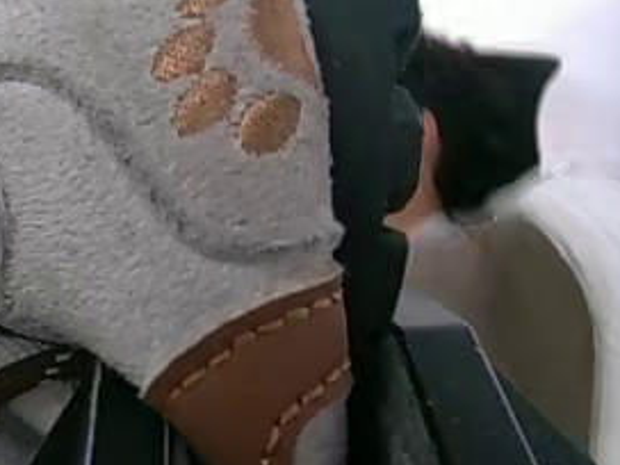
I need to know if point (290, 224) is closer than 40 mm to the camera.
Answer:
No.
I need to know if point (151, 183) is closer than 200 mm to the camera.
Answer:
Yes.
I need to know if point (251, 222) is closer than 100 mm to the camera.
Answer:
Yes.
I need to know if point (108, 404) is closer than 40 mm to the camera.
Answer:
No.
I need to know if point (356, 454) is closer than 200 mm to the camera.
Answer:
Yes.
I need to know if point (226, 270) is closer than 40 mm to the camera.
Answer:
No.
